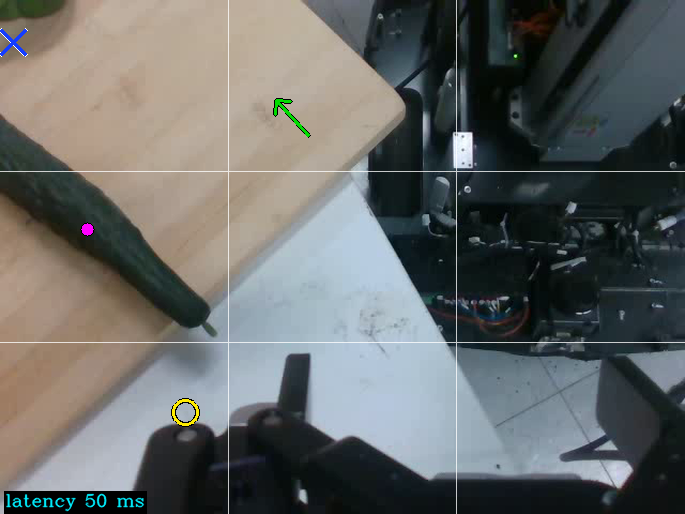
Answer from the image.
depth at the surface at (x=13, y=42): 421 mm
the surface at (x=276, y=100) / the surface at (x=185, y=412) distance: 200 mm
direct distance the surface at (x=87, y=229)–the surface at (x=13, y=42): 154 mm
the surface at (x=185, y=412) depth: 377 mm
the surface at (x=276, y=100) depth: 413 mm
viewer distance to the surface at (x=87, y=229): 362 mm
